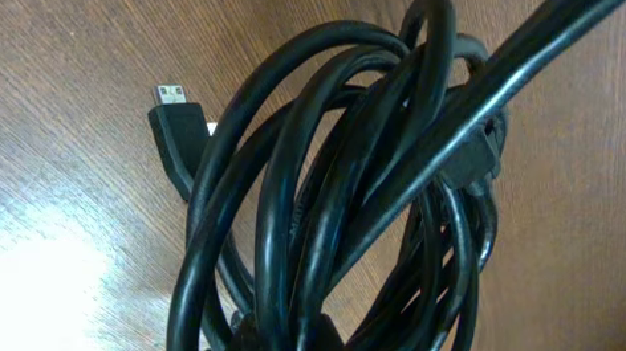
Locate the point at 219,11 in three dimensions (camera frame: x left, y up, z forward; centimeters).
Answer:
(4.7, 8.2, 21.6)

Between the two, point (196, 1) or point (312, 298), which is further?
point (196, 1)

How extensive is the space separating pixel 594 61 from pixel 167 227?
33.7cm

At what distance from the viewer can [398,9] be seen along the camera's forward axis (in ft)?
0.831

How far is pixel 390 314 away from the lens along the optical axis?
5.09 inches

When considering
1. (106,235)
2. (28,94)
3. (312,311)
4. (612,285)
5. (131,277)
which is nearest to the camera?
(312,311)

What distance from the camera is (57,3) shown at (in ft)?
0.615

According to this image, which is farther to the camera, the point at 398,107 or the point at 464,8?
the point at 464,8

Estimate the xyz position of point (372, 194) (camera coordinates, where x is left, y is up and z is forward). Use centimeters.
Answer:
(-1.2, -0.4, 8.7)

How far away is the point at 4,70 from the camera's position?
192 mm

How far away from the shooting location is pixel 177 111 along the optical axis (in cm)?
22.7

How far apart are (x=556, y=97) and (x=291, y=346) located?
338 mm

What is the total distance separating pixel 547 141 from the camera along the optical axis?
0.365 metres

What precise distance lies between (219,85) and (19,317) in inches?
7.59

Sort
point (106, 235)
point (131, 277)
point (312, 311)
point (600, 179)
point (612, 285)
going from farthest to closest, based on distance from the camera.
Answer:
point (612, 285) → point (600, 179) → point (131, 277) → point (106, 235) → point (312, 311)

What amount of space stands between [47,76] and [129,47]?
1.60 inches

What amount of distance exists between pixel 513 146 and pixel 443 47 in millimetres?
293

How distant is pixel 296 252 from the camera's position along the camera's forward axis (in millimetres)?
87

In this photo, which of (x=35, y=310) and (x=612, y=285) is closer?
(x=35, y=310)

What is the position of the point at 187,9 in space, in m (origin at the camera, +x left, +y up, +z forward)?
(0.062, 0.081, 0.210)

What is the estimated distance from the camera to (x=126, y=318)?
29.0 centimetres

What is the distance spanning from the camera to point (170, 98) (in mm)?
228

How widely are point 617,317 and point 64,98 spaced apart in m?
0.736
